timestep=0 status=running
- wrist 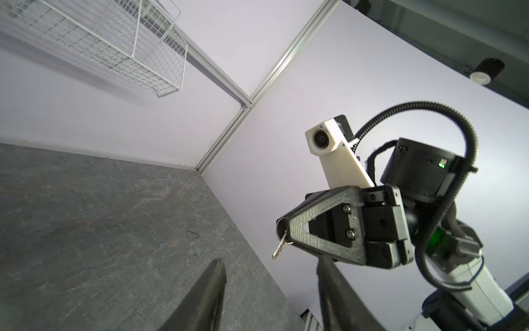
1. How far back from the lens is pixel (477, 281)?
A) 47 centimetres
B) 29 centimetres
B
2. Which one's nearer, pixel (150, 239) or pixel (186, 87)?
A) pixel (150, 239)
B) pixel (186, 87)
A
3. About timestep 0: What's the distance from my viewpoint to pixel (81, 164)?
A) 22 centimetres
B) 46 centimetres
B
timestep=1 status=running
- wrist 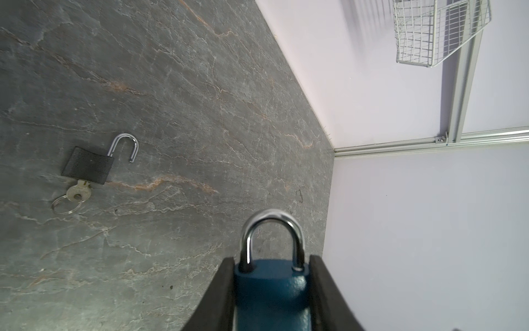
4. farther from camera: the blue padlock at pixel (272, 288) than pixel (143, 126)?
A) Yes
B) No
B
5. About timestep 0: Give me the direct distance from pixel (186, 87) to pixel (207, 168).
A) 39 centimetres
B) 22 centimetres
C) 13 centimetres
A
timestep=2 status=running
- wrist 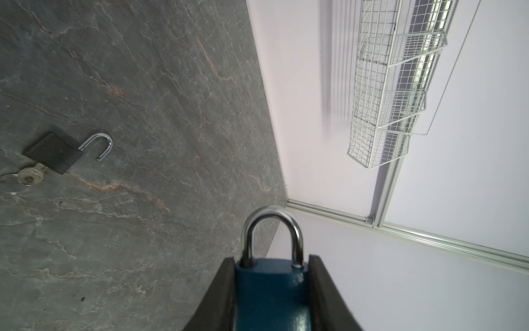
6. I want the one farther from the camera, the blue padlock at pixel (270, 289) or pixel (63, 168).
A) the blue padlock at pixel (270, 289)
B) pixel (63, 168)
B
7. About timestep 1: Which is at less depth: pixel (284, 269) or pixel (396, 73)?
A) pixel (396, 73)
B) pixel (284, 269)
B
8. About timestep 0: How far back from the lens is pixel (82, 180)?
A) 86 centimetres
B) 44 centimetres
B
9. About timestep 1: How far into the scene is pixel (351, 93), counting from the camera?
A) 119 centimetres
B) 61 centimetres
B
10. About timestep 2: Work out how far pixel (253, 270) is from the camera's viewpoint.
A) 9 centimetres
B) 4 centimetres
A
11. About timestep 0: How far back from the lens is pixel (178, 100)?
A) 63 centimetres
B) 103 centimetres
A
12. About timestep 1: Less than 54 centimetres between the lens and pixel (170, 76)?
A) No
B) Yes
B
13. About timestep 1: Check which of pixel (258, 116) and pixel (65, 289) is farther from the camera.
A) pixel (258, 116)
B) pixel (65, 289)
A
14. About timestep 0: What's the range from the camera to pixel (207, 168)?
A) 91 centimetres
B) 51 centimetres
A
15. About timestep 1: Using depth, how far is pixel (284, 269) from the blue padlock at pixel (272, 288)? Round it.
1 centimetre
